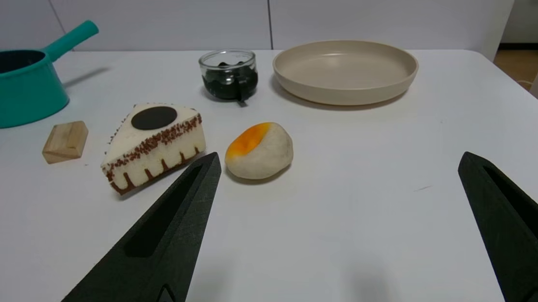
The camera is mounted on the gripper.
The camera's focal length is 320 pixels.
1. Would a 14 cm slot accommodate the cake wedge at pixel (153, 140) widthwise? Write 1 for yes and 0 for no.
1
2. Which is nearer to us in this shot, the cake wedge at pixel (153, 140) or the brown plate at pixel (345, 71)?
The cake wedge
